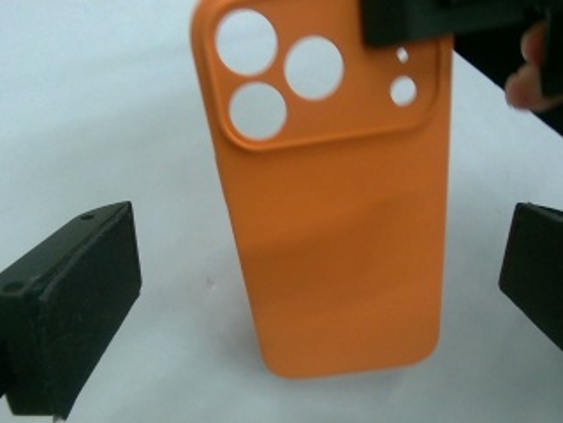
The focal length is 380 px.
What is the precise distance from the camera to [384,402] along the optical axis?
0.195 metres

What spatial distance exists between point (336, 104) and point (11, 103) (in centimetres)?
20.8

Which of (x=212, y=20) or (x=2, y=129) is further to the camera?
(x=2, y=129)

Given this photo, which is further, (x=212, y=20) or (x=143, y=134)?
(x=143, y=134)

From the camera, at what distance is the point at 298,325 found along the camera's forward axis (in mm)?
150

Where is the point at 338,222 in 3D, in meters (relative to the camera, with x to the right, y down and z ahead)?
(0.020, 0.004, 0.131)

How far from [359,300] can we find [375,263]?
17 mm

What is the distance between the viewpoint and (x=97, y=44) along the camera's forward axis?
269mm

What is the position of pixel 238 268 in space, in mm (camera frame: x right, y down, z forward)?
(-24, 31, 210)

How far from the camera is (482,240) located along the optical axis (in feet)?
0.925

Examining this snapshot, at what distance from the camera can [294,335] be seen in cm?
15.2

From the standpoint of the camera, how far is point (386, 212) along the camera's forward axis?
0.131m

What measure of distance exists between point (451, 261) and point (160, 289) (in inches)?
7.48

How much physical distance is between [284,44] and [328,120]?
0.98 inches

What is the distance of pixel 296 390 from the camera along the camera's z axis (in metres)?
0.185

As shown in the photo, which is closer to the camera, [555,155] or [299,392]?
[299,392]

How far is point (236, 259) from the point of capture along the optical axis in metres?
0.213
